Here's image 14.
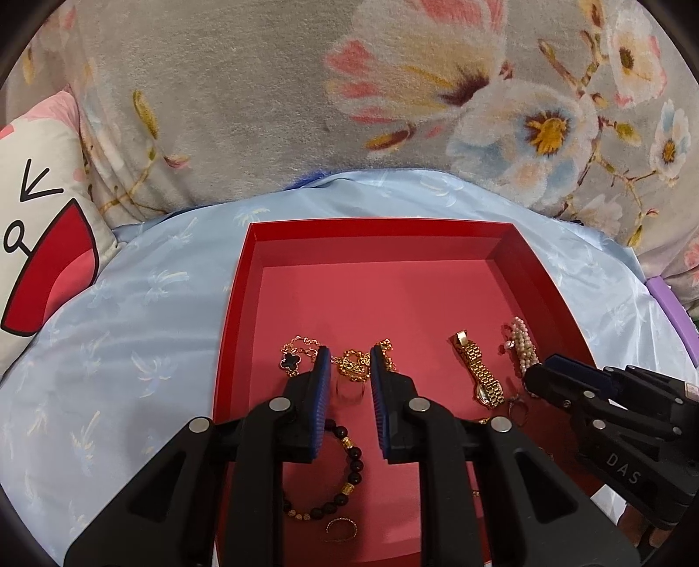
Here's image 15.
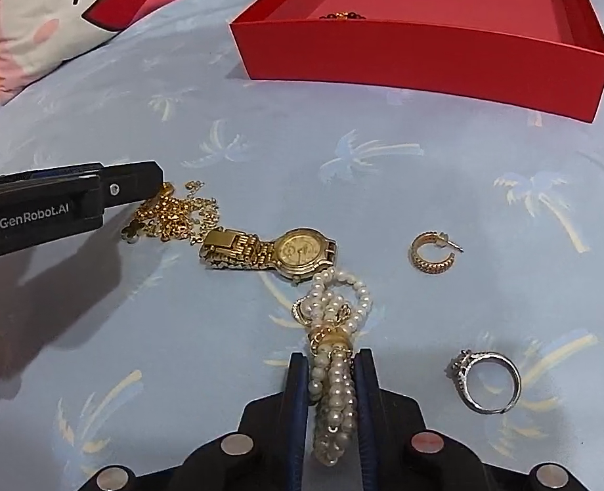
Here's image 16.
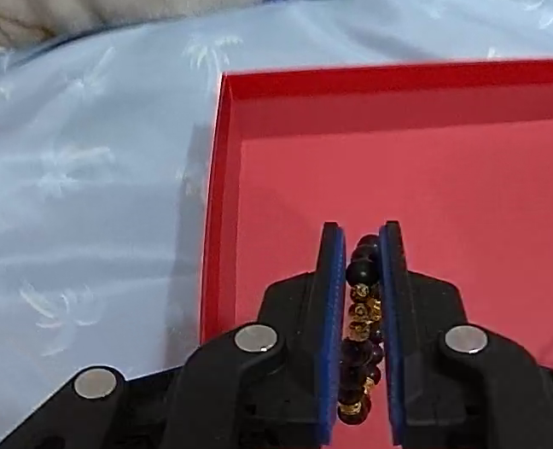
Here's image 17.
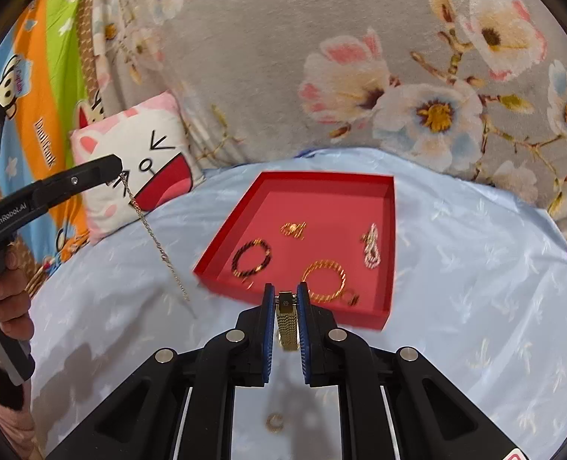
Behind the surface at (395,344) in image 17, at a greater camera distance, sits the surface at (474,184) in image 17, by 12.2 centimetres.
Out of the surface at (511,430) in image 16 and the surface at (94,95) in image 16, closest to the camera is the surface at (511,430) in image 16.
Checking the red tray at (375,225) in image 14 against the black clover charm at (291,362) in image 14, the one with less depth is the black clover charm.
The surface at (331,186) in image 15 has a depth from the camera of 18.9 centimetres.
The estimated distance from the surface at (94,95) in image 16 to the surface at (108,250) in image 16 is 11.7 centimetres.
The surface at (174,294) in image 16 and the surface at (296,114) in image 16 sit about 11.4 centimetres from each other.
